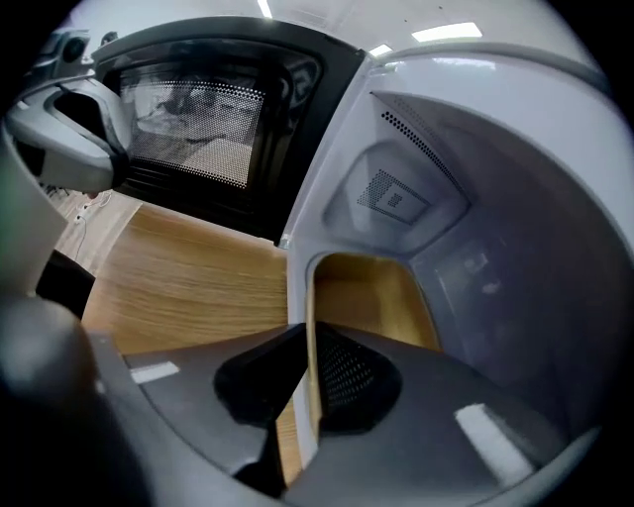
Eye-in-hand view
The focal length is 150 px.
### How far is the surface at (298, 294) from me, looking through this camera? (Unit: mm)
173 millimetres.

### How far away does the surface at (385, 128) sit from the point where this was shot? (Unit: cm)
9.6 centimetres.

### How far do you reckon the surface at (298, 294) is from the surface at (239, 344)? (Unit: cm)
10.9 centimetres.

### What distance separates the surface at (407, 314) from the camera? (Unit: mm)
135 millimetres.

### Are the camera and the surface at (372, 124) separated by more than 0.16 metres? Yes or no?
No.

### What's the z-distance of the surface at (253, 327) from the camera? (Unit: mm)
164 millimetres.

